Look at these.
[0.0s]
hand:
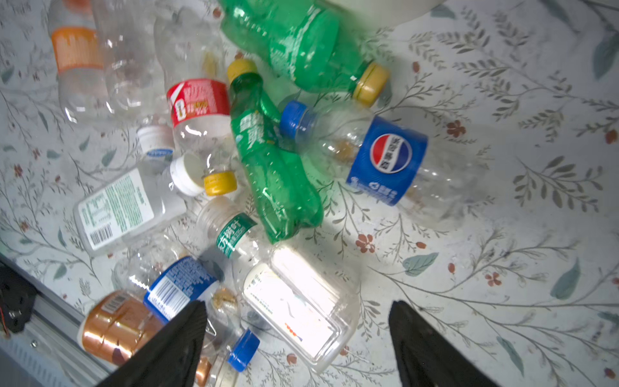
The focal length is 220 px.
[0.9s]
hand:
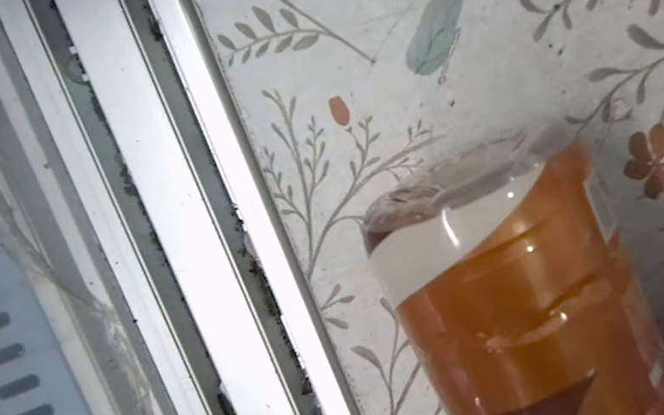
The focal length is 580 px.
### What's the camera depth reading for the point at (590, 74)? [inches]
6.1 inches

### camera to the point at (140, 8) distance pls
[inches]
8.0 inches

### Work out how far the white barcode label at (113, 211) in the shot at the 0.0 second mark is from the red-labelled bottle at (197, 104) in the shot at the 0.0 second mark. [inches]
6.0 inches

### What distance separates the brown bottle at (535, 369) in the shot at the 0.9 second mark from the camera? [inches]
4.4 inches

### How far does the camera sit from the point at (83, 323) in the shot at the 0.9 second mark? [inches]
8.7 inches

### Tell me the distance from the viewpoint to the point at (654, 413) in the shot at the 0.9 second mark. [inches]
4.5 inches

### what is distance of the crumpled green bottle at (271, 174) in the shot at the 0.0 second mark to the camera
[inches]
6.5 inches

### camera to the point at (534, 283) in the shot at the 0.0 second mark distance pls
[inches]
7.2 inches

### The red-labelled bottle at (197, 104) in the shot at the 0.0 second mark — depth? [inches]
7.3 inches

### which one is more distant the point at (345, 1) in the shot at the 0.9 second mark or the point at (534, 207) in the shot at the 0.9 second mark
the point at (345, 1) in the shot at the 0.9 second mark

